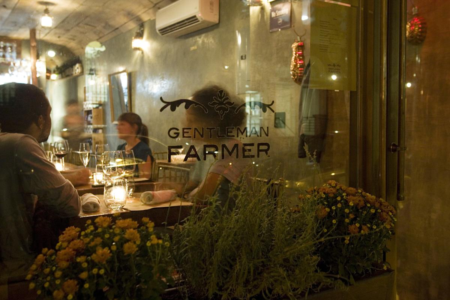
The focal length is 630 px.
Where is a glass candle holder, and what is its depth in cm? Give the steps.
Pixel: (115, 194)
Opposite edges: (114, 210), (116, 179)
Size in the image = sqrt((116 - 114)**2 + (210 - 179)**2) = 31 px
True size ~ 13.3 cm
Depth = focal length * true size / size in the image = 630 * 13.3 / 31 = 270.3 cm
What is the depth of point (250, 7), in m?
3.106
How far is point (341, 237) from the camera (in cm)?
268.9
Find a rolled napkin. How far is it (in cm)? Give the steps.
Pixel: (158, 196)
Opposite edges: (140, 198), (176, 194)
Size in the image = sqrt((176 - 140)**2 + (198 - 194)**2) = 36 px
True size ~ 15.6 cm
Depth = focal length * true size / size in the image = 630 * 15.6 / 36 = 273.0 cm
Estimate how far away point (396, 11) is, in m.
3.325
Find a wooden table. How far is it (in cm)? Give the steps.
Pixel: (153, 212)
Opposite edges: (68, 219), (191, 211)
Size in the image = sqrt((191 - 68)**2 + (219 - 211)**2) = 123 px
True size ~ 52.7 cm
Depth = focal length * true size / size in the image = 630 * 52.7 / 123 = 269.9 cm
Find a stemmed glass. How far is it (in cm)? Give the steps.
Pixel: (129, 170)
Opposite edges: (128, 150), (131, 196)
Size in the image = sqrt((131 - 128)**2 + (196 - 150)**2) = 46 px
True size ~ 19.9 cm
Depth = focal length * true size / size in the image = 630 * 19.9 / 46 = 272.5 cm
